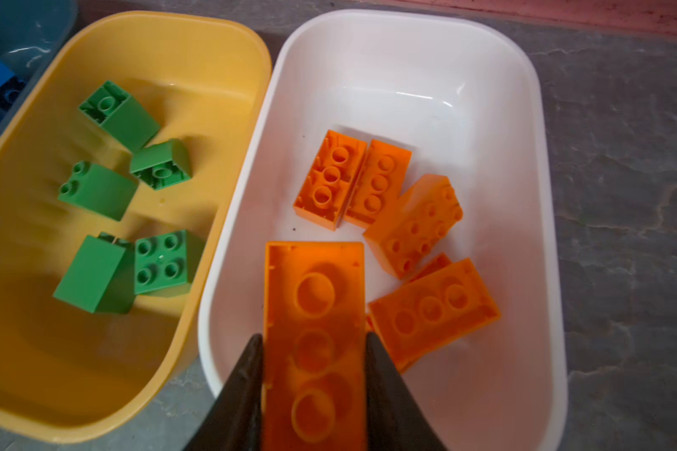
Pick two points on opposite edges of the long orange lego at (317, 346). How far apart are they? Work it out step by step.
Real size ≈ 2.8 cm
Edges: (264, 346), (364, 346)
Size in the image = 364 - 264 = 100 px
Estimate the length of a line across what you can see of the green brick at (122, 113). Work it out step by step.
Real size ≈ 3.2 cm
Edges: (107, 132), (135, 98)
Size in the image = √((135 - 107)² + (132 - 98)²) = 44 px
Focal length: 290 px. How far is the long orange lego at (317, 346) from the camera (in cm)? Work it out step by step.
Distance = focal length · real size / size in the image = 290 · 2.8 / 100 = 8.1 cm
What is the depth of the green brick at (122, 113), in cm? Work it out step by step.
Distance = focal length · real size / size in the image = 290 · 3.2 / 44 = 21.1 cm
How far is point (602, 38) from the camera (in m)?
0.26
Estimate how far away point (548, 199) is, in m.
0.15
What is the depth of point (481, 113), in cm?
21.5
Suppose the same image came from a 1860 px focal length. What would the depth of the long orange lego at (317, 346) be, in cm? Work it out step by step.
Distance = focal length · real size / size in the image = 1860 · 2.8 / 100 = 52.1 cm
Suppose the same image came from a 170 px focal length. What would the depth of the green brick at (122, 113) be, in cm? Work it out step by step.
Distance = focal length · real size / size in the image = 170 · 3.2 / 44 = 12.4 cm
